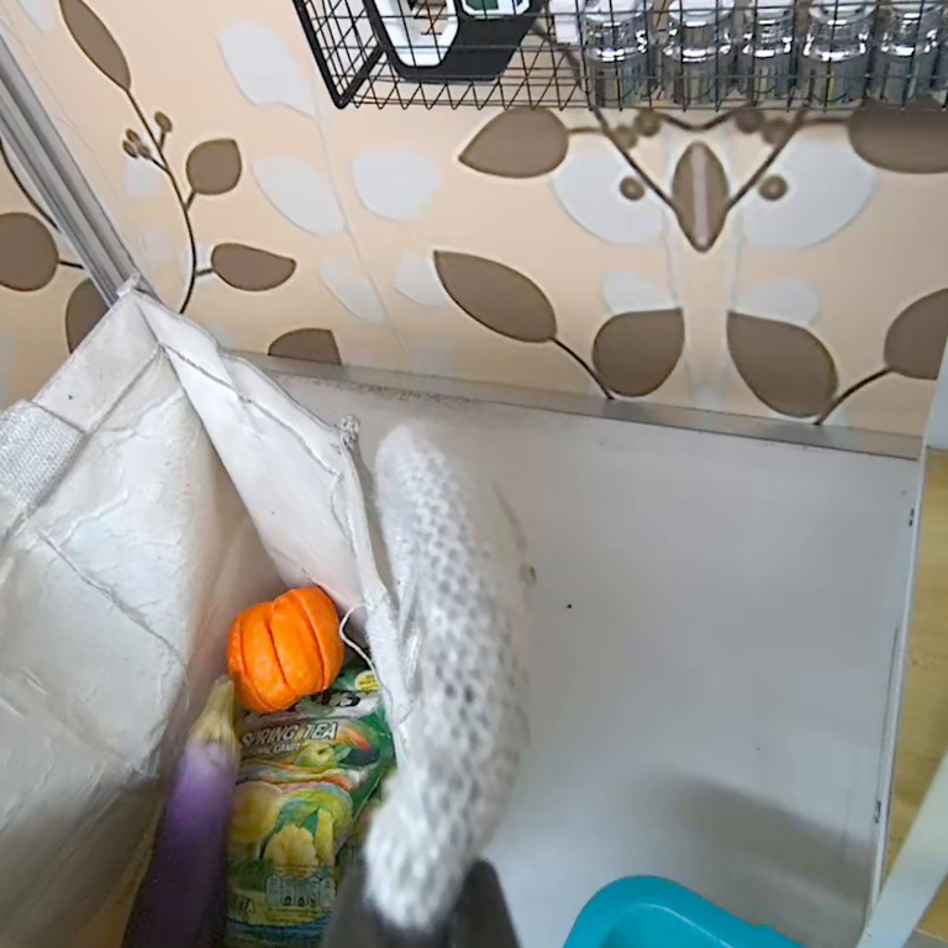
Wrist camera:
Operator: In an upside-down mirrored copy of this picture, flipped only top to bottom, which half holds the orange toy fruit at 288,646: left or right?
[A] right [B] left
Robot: [B]
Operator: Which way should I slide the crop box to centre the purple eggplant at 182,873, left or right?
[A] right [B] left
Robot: [B]
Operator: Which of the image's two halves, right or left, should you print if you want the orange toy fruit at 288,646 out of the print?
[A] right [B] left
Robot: [A]
